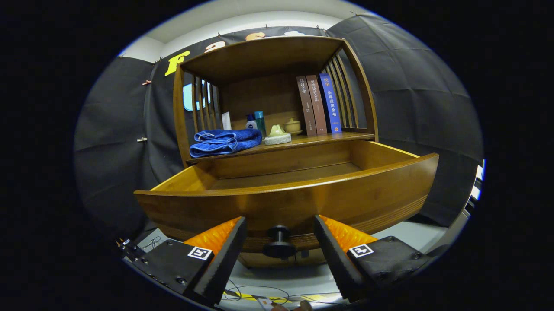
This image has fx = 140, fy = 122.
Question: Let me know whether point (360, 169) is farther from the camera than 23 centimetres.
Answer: Yes.

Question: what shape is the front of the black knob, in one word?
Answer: round

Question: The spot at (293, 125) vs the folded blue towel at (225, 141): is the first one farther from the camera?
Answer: Yes.

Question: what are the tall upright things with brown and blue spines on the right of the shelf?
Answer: books

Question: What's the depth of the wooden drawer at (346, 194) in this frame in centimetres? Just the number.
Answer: 12.9

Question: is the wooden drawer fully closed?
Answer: no, it's pulled open

